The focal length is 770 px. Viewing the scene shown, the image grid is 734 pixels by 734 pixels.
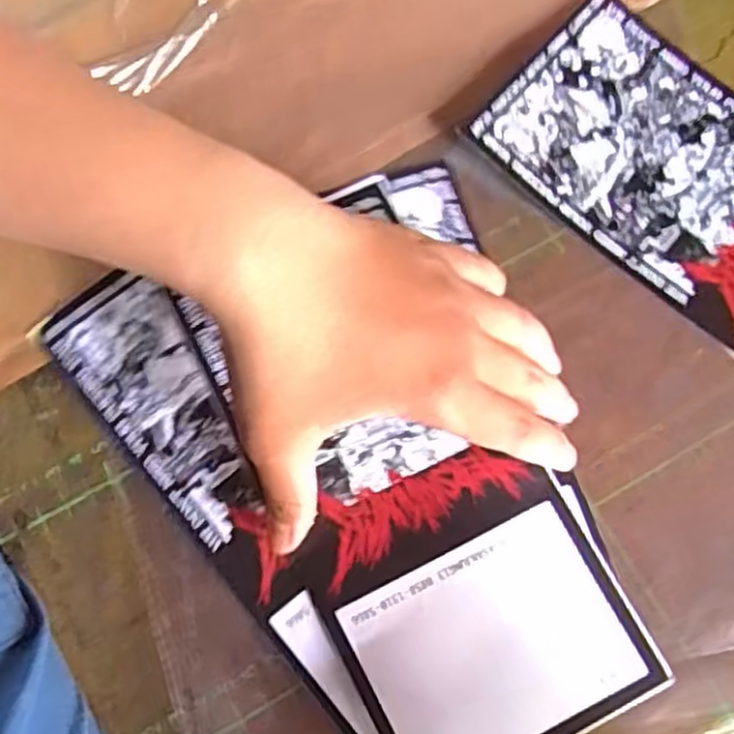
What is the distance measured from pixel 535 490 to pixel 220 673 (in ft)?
0.448

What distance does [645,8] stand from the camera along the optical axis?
377 mm

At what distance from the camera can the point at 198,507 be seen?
28.9 cm

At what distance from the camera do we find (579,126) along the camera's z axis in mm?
349

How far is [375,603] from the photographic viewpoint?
27.7cm

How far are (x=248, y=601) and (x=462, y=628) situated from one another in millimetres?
80

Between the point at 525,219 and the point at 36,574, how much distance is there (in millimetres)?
244

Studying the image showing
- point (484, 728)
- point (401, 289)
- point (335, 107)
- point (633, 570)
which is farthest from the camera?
point (335, 107)

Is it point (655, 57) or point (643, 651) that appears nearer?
point (643, 651)

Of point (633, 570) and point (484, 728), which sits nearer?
point (484, 728)

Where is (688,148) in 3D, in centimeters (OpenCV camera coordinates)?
(13.9, -9.4, 35.3)

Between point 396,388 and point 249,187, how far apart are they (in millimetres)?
72

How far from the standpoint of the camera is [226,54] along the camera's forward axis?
13.63 inches

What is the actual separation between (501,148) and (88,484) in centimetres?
21.9

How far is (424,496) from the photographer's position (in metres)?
0.292

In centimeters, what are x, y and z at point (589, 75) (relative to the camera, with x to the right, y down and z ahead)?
(9.7, -12.6, 35.7)

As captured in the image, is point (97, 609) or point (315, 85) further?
point (315, 85)

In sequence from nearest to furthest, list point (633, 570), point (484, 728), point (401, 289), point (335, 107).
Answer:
point (401, 289)
point (484, 728)
point (633, 570)
point (335, 107)

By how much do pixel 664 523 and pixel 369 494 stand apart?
0.375 feet

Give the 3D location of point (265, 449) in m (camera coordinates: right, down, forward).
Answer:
(-0.032, 0.026, 0.240)

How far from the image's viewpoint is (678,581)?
0.291 m

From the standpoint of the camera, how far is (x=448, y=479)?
295 mm

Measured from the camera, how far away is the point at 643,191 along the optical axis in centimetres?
34.3
